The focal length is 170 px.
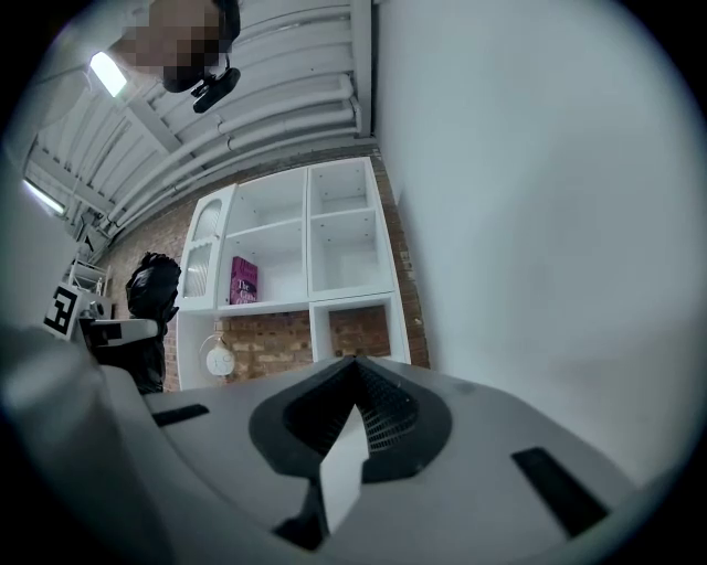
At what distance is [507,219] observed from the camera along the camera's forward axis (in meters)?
0.248

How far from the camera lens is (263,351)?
2.646 ft

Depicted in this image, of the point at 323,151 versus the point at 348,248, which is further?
the point at 323,151

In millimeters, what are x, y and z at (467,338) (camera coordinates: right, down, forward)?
(328, 183, 428)

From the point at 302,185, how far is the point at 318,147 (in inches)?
29.02

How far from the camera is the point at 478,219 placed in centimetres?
33.4

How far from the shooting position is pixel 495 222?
0.283 metres

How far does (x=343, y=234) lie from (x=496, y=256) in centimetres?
61.8

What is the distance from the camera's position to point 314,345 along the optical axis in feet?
1.656

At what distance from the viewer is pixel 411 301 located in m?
0.857

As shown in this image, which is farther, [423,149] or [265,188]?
[265,188]

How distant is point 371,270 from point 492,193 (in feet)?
1.948

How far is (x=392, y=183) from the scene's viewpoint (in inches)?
39.71

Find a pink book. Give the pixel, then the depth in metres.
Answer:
[243, 279], 0.714 metres

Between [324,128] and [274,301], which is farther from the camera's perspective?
[324,128]

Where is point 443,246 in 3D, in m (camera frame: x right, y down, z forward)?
(0.294, -0.104, 0.530)

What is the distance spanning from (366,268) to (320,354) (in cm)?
44.7

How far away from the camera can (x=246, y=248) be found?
0.756 m

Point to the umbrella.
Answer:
(152,289)
